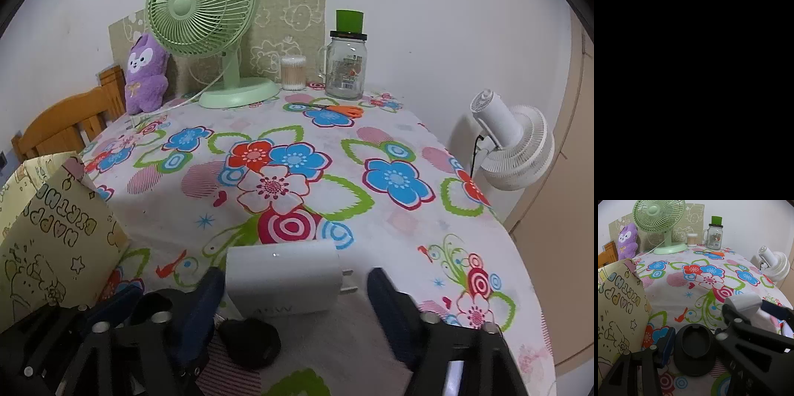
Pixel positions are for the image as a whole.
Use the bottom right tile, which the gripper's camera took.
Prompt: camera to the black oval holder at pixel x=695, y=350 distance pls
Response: 97 millimetres or so.

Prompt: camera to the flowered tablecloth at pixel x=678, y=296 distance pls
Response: 177 millimetres or so.

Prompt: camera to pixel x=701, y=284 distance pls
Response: 206 millimetres or so.

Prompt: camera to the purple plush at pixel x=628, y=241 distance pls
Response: 319 millimetres or so.

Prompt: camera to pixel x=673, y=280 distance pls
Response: 214 millimetres or so.

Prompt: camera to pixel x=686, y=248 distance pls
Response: 417 millimetres or so.

